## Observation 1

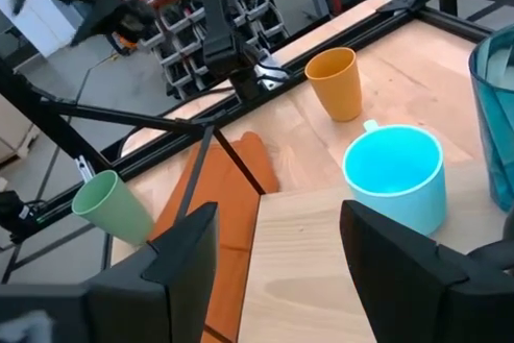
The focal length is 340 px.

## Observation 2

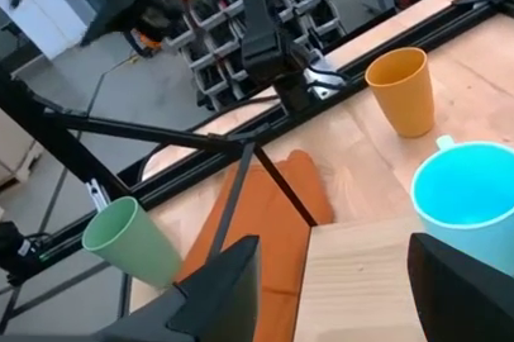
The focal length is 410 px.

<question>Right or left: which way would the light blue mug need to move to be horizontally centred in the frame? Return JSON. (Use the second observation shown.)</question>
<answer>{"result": "left"}</answer>
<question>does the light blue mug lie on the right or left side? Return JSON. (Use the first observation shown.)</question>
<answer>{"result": "right"}</answer>
